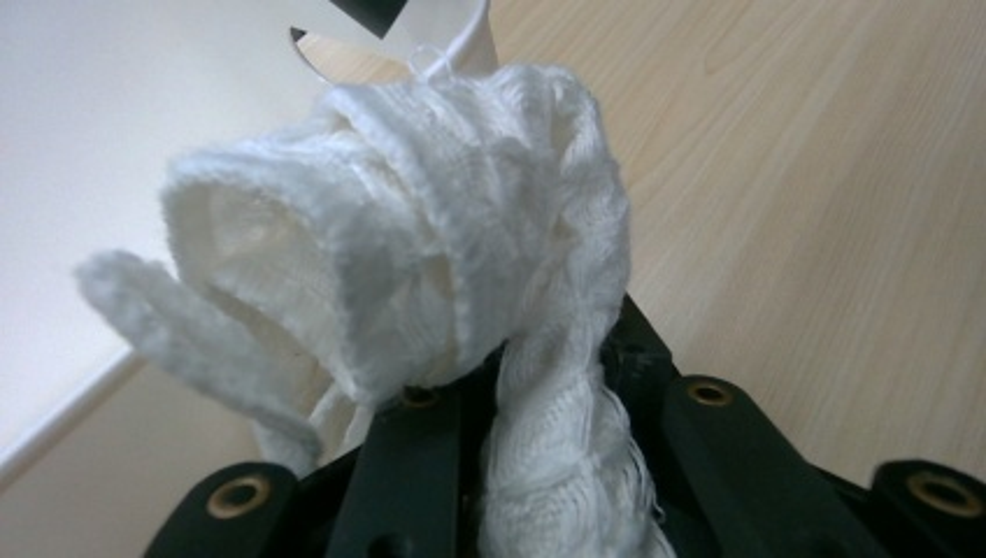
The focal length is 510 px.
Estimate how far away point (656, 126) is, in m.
0.266
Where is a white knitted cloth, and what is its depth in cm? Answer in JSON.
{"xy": [398, 235], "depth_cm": 6.2}
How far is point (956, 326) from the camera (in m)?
0.178
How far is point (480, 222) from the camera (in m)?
0.064
